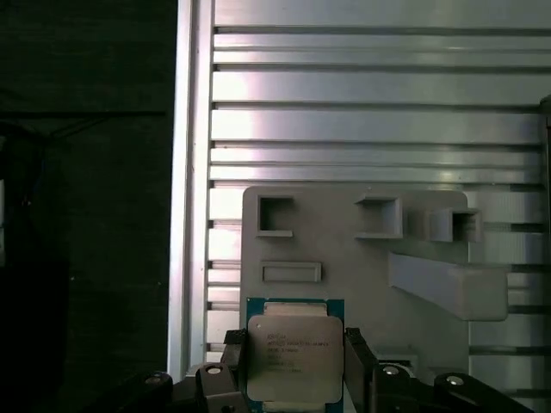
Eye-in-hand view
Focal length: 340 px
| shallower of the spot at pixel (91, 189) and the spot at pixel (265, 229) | the spot at pixel (265, 229) |
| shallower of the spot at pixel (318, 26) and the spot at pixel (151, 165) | the spot at pixel (318, 26) |
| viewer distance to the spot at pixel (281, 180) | 34.0 centimeters |
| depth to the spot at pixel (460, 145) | 34.0 centimeters |
